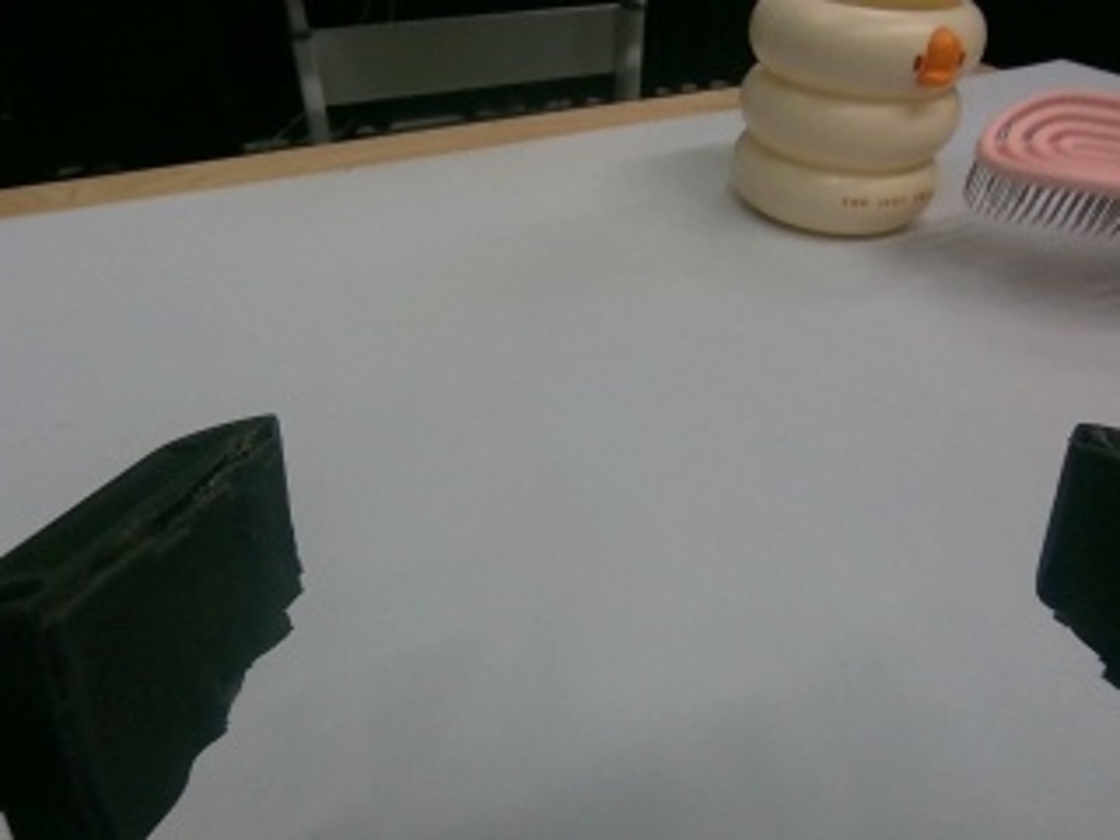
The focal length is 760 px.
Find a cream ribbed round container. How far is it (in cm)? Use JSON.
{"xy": [848, 99], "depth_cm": 32.8}
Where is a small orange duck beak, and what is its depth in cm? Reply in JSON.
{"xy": [936, 64], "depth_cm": 31.1}
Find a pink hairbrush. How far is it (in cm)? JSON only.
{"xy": [1107, 166], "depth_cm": 30.8}
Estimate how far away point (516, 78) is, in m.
1.753
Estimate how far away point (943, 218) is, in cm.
39.1
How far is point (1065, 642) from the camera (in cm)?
19.6
